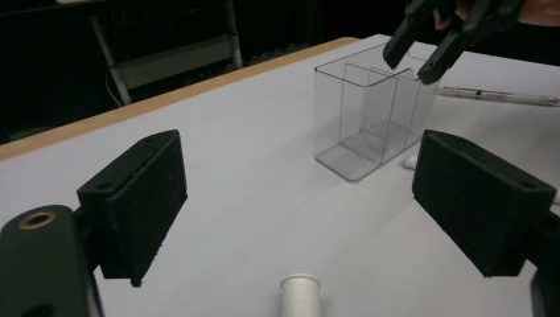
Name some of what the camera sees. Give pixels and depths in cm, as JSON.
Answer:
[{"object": "box", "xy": [370, 119], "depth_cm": 24.7}]

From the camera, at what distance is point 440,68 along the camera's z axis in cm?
23.0

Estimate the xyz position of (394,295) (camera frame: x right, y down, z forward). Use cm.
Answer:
(7.8, 9.4, 19.5)

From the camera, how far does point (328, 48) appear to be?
689 millimetres

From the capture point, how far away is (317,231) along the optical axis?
24.2cm

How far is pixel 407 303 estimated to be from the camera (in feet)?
0.62

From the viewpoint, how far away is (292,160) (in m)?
0.32

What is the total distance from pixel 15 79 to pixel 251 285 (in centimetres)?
189.9

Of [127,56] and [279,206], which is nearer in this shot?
[279,206]

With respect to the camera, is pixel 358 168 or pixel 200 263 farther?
pixel 358 168

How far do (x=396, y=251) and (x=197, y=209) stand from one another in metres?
0.18

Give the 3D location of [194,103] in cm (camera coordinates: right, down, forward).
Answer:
(-13.6, -8.7, 45.6)

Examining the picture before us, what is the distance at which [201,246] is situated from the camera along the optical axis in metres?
0.24

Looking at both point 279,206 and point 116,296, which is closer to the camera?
point 116,296

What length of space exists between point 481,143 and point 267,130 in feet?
0.83

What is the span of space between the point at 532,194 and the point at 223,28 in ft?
7.70

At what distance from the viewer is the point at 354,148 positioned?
0.26 metres

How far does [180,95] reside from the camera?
52.8cm
